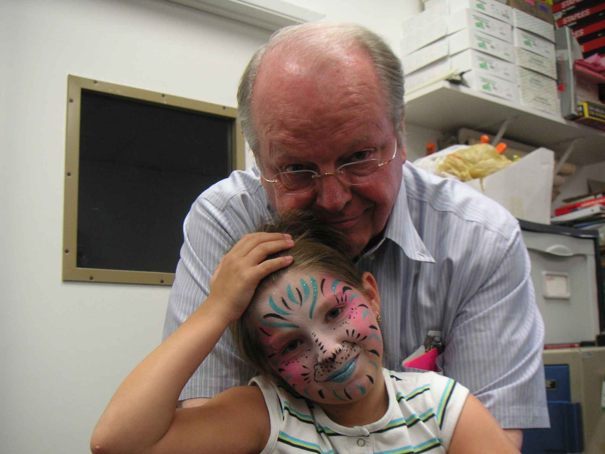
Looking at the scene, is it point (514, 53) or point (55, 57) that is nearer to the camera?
point (55, 57)

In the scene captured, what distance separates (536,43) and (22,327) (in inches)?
101

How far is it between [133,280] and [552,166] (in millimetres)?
1827

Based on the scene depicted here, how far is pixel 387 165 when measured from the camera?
112 centimetres

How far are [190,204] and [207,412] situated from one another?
1.38 m

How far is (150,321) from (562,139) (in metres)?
2.37

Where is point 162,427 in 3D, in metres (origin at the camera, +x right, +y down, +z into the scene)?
(-0.22, 0.31, 0.86)

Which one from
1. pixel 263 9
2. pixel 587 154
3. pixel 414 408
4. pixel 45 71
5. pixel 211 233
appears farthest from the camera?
pixel 587 154

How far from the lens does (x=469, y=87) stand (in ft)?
7.89

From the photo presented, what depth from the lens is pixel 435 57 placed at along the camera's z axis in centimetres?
249

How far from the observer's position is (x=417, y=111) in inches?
102

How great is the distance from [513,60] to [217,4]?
1368mm

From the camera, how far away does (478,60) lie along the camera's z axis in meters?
2.44

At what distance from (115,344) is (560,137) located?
2477 millimetres

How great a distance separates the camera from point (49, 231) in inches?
73.4

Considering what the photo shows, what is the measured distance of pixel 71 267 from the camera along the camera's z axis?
6.16ft

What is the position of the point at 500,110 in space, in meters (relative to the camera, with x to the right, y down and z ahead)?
(0.92, -0.54, 2.59)

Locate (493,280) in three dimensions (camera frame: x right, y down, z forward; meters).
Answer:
(0.41, 0.12, 1.20)

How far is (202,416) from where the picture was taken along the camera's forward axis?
3.04 ft

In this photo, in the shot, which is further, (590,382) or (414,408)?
(590,382)

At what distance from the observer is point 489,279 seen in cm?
121

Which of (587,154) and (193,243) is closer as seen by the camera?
(193,243)

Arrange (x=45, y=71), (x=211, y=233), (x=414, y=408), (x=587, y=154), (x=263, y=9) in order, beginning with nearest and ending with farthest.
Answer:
(x=414, y=408), (x=211, y=233), (x=45, y=71), (x=263, y=9), (x=587, y=154)
